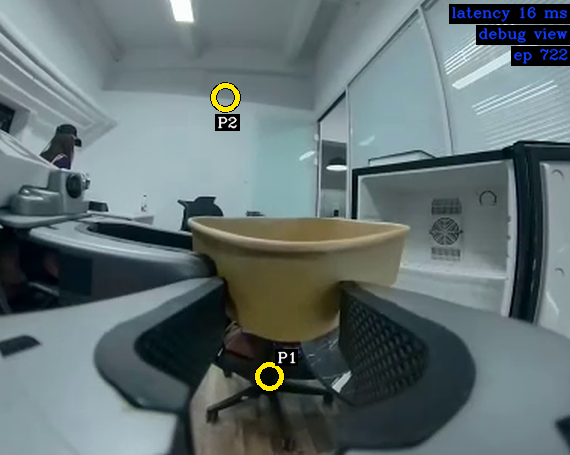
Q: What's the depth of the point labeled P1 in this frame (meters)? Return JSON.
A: {"result_m": 0.87}
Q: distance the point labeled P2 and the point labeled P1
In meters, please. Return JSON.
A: {"result_m": 2.99}
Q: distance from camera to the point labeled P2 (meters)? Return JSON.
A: {"result_m": 2.63}
